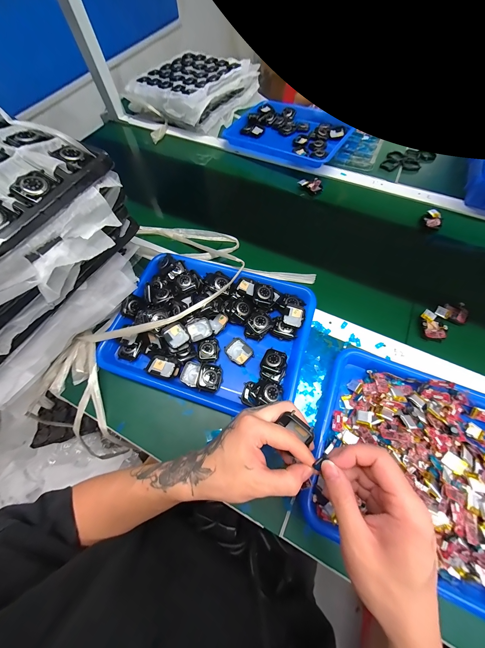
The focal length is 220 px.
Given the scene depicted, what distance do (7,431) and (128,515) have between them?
118.1 centimetres

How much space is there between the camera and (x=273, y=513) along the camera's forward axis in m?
0.30

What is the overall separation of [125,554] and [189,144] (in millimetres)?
960

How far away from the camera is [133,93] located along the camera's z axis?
26.05 inches

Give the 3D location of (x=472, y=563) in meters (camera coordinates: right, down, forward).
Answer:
(0.265, 0.275, 0.259)

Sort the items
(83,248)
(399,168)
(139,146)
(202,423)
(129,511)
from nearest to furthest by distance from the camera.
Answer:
1. (129,511)
2. (83,248)
3. (202,423)
4. (399,168)
5. (139,146)

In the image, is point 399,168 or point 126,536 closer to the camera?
point 126,536

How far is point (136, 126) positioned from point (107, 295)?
70.4 centimetres

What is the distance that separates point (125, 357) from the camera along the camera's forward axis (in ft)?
1.39

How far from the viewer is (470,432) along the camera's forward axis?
32.6cm

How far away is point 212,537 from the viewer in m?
0.34

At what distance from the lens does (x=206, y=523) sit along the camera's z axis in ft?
1.17

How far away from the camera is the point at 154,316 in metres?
0.39

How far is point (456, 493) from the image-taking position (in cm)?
26.9

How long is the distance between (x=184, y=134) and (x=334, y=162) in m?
0.47

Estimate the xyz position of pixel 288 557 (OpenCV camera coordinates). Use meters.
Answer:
(0.076, 0.387, 0.372)

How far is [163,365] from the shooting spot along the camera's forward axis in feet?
1.24

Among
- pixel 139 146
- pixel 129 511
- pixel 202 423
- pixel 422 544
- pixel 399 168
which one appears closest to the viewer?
pixel 422 544

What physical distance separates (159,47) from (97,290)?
1815 millimetres

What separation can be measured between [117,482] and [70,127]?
1.65 metres

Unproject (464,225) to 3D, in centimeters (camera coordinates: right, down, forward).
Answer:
(54.3, -24.0, 55.0)

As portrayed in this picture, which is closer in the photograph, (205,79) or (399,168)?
(399,168)

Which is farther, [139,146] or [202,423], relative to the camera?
[139,146]
